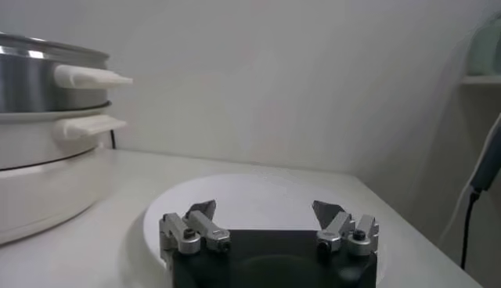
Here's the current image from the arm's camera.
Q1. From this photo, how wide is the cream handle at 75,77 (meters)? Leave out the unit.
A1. 0.024

